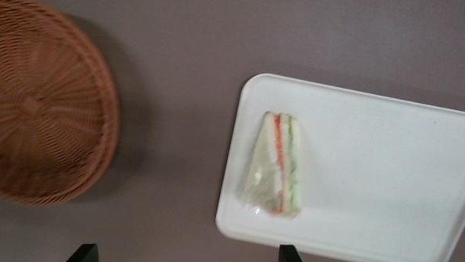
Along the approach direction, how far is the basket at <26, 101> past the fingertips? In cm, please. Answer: approximately 31.5 centimeters
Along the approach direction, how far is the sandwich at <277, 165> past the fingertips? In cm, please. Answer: approximately 29.6 centimeters
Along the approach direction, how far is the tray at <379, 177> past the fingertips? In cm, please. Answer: approximately 29.8 centimeters
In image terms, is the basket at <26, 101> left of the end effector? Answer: yes
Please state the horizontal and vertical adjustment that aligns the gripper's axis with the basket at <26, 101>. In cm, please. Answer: left: 27.0 centimeters / up: 7.4 centimeters
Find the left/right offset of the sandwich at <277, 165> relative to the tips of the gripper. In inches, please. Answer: right: 4.3 inches
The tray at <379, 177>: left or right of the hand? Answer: right
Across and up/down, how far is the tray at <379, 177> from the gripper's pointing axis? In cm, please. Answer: right: 26.6 centimeters / down: 4.0 centimeters
